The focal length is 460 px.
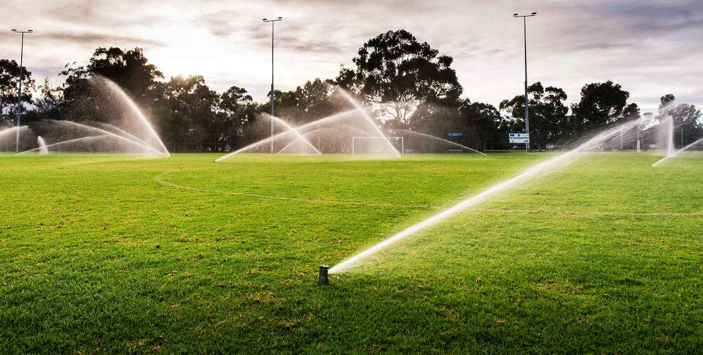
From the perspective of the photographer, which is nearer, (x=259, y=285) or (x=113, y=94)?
(x=259, y=285)

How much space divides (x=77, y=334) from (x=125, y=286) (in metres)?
0.93

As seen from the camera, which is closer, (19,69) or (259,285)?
(259,285)

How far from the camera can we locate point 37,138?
60.7 m

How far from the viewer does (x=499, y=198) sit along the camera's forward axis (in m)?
10.1

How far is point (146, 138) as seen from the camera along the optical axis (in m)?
65.3

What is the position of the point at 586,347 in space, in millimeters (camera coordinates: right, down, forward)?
(1516, 1102, 2951)

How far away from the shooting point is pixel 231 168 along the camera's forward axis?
21172 mm

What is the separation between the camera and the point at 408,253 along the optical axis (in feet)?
17.0

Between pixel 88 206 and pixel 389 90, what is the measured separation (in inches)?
2294

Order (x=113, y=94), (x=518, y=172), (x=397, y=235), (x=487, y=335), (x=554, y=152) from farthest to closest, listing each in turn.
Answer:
(x=113, y=94)
(x=554, y=152)
(x=518, y=172)
(x=397, y=235)
(x=487, y=335)

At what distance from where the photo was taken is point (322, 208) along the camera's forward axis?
28.3 ft

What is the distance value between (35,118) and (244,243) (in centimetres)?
7172

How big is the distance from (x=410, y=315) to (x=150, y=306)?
2.03 metres

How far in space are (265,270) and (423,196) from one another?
6.58m

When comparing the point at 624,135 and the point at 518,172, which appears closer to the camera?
the point at 518,172

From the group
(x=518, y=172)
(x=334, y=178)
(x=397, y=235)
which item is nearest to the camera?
(x=397, y=235)

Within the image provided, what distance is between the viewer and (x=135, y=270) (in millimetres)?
4500

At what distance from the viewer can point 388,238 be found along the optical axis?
19.9ft

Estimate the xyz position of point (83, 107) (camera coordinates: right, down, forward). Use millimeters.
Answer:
(-36246, -9419, 61844)

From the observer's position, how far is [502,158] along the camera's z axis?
1390 inches

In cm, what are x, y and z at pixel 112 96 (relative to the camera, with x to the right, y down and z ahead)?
(-3326, -1128, 6366)

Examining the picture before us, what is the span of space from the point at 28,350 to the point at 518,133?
183ft
